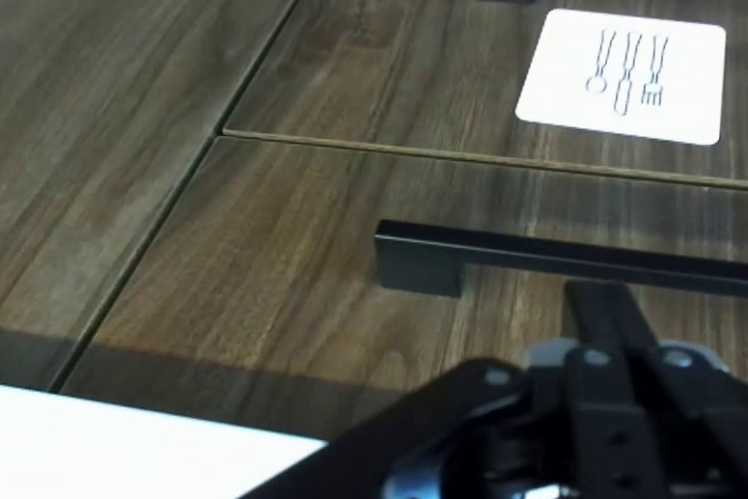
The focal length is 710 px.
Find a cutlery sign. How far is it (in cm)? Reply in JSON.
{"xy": [625, 78], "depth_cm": 38.0}
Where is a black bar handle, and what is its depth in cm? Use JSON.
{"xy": [712, 271], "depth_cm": 25.8}
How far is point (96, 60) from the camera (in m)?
0.42
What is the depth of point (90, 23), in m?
0.44
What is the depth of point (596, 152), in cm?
34.6
